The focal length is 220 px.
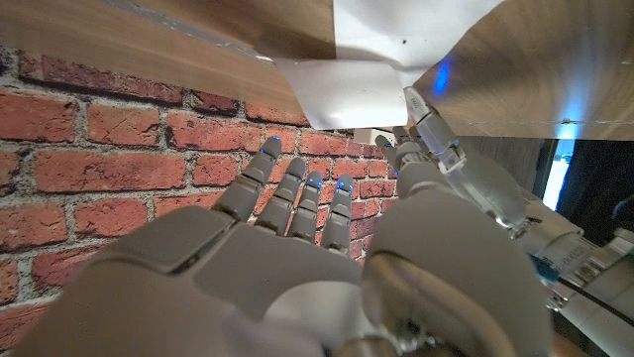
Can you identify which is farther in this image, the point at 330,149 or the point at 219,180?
the point at 330,149

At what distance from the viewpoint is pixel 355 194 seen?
2.506 feet

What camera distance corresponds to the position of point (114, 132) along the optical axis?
34.2cm

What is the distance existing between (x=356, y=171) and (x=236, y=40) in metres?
0.604

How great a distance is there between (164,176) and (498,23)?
46.9 centimetres

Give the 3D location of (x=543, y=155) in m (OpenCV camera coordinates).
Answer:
(1.378, -0.178, 1.364)

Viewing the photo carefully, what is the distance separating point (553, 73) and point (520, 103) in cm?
10.1

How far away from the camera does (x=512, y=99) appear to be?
0.250 meters

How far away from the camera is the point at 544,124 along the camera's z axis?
14.28 inches

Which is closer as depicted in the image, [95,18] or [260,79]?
[95,18]

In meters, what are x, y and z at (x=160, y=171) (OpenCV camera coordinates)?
(-0.282, -0.025, 0.388)

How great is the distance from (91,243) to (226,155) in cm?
24.4

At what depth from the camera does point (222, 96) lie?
43.5cm

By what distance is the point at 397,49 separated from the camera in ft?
0.528

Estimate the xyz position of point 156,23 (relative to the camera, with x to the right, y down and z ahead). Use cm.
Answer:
(-12.3, -11.2, 16.4)

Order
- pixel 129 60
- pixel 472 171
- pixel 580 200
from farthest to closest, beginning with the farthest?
pixel 580 200 → pixel 129 60 → pixel 472 171

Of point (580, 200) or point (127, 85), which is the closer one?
point (127, 85)

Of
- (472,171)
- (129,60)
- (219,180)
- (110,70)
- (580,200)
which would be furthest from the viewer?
(580,200)

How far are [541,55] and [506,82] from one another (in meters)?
0.058

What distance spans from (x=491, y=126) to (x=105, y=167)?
0.685 meters

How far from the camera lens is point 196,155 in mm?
423

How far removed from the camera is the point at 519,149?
1.392m

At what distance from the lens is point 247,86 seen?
0.326m
